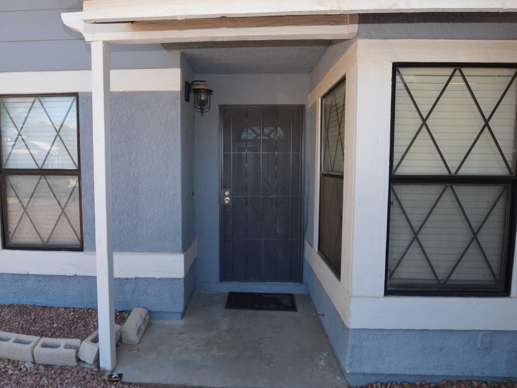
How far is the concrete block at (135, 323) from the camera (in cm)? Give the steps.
Opposite edges: (143, 307), (126, 344)
Real span ≈ 37.1 cm
Span in the image = √((143 − 126)² + (344 − 307)²) = 41 px
Focal length ≈ 300 px
Depth = focal length × real span / span in the image = 300 × 37.1 / 41 = 271.5 cm
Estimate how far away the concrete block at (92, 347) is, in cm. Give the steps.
Opposite edges: (80, 360), (118, 324)
Real span ≈ 43.3 cm
Span in the image = √((118 − 80)² + (360 − 324)²) = 52 px
Depth = focal length × real span / span in the image = 300 × 43.3 / 52 = 249.8 cm
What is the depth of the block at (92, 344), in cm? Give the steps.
Opposite edges: (80, 360), (118, 324)
Real span ≈ 43.1 cm
Span in the image = √((118 − 80)² + (360 − 324)²) = 52 px
Depth = focal length × real span / span in the image = 300 × 43.1 / 52 = 248.7 cm
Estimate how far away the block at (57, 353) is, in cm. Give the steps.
Opposite edges: (33, 350), (77, 352)
Real span ≈ 35.4 cm
Span in the image = √((77 − 33)² + (352 − 350)²) = 44 px
Depth = focal length × real span / span in the image = 300 × 35.4 / 44 = 241.4 cm
